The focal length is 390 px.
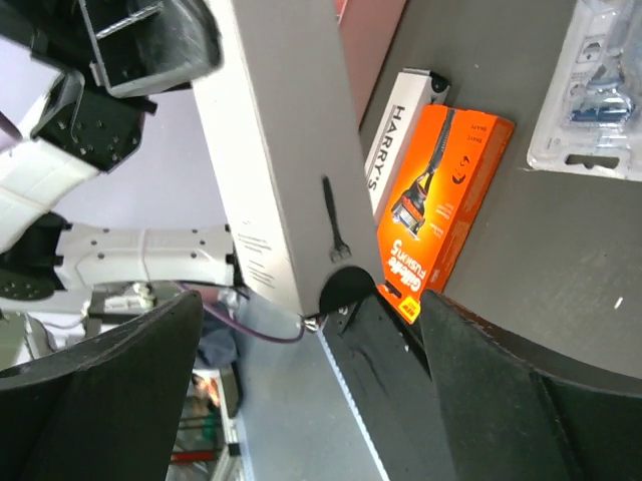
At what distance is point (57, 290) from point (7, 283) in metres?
0.047

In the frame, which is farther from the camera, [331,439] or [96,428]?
[331,439]

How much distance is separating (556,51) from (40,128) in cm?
39.2

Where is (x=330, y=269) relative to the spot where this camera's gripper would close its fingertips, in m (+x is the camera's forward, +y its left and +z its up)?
(-0.022, -0.007, 0.012)

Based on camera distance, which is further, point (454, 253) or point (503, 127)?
point (454, 253)

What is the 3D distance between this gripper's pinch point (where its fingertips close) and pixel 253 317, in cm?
71.1

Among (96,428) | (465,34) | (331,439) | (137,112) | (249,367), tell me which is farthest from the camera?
(249,367)

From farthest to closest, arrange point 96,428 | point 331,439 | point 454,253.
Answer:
point 331,439 > point 454,253 > point 96,428

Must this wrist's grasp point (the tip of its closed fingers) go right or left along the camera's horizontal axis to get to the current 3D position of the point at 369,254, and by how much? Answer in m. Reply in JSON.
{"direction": "right", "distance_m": 0.020}

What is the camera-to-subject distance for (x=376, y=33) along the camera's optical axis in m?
0.499

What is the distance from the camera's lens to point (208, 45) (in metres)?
0.116

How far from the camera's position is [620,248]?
9.72 inches

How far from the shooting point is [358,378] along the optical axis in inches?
18.50

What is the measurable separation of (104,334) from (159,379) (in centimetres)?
2.0

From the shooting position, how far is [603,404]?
0.055 meters

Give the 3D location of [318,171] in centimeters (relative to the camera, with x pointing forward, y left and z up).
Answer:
(12.1, 0.1, 2.2)

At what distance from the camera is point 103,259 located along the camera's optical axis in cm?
44.6

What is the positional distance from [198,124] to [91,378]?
2.300 ft

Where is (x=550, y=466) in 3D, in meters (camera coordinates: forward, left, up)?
(0.069, -0.041, -0.040)

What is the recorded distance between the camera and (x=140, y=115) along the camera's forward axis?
275mm

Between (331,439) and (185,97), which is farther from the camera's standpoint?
(185,97)

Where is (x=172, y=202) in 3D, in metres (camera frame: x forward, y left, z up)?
(0.768, 0.291, 0.080)

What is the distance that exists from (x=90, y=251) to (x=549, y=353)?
474mm

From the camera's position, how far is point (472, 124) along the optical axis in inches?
13.40

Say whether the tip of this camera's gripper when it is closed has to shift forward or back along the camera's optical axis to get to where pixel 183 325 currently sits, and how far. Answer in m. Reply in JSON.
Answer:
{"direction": "back", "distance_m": 0.023}

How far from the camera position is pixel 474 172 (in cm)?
33.3

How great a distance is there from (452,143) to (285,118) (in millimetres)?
284
